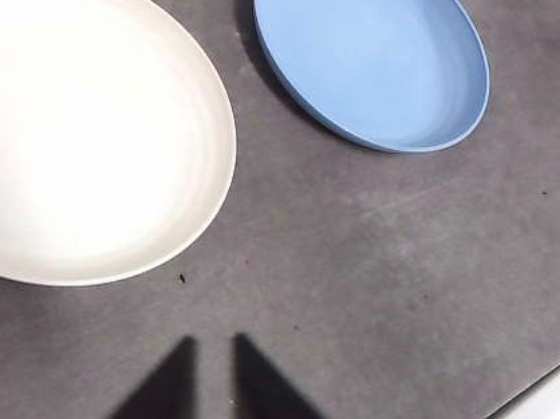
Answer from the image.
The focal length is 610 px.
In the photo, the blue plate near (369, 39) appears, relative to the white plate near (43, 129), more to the right.
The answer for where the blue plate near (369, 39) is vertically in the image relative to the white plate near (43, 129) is up.
